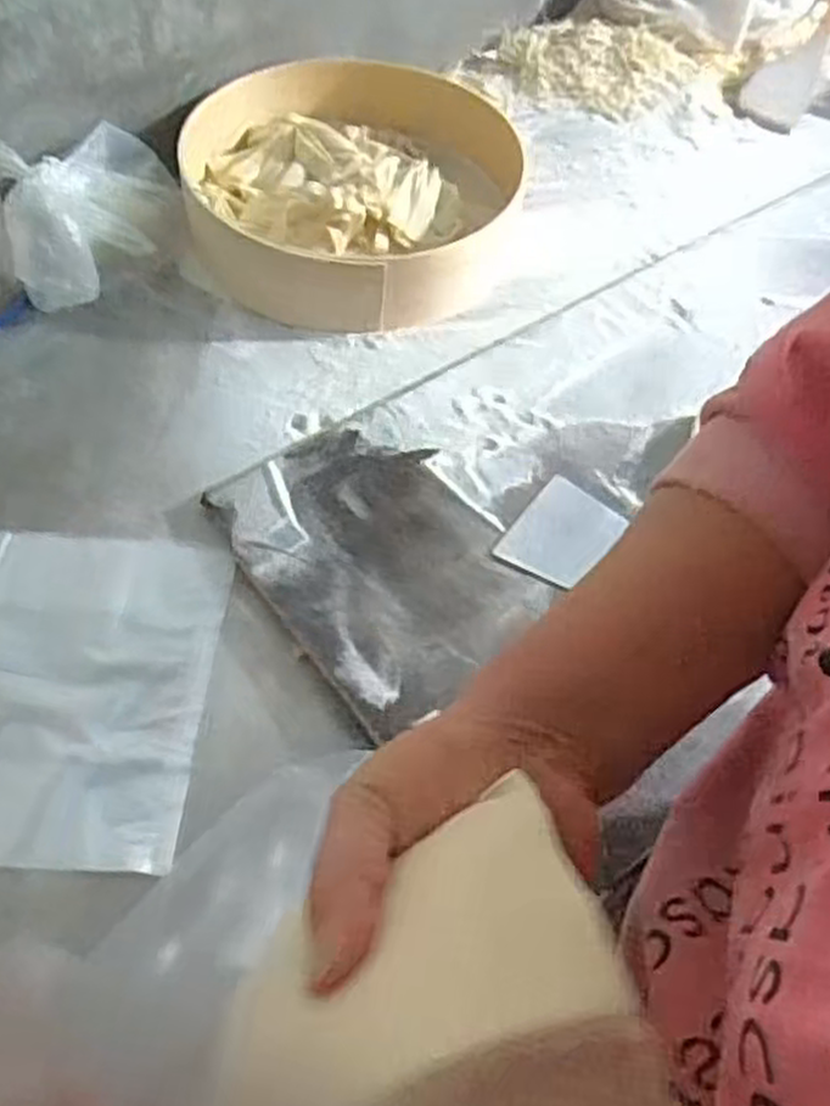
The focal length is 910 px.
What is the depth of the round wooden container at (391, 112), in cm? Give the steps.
Opposite edges: (179, 183), (527, 183)
Real span: about 30.2 cm
Apparent span = 527 - 179 = 348 px
Distance from the camera = focal length * real span / apparent span = 910 * 30.2 / 348 = 79.0 cm
